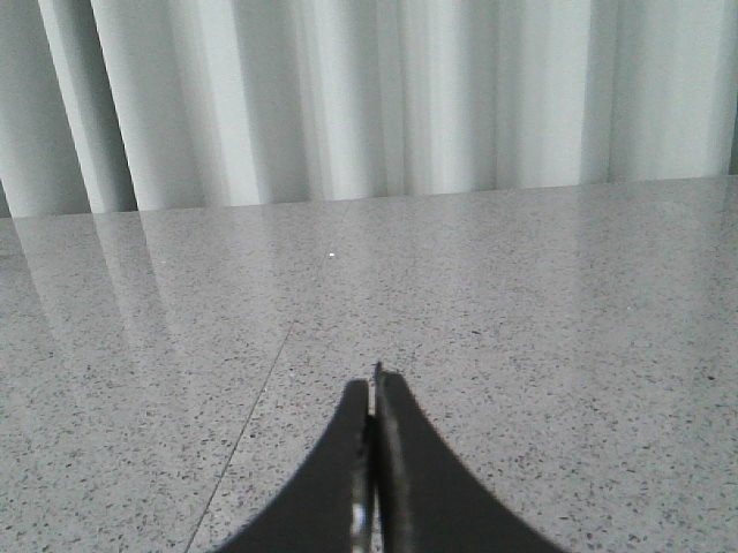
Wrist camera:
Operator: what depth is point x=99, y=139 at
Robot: 28.2 inches
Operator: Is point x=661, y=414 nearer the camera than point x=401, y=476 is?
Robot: nope
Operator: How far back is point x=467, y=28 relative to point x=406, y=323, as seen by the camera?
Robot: 10.2 inches
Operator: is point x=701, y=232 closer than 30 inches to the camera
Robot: yep
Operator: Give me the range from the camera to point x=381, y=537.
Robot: 3.7 inches
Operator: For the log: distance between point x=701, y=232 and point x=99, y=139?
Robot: 26.5 inches
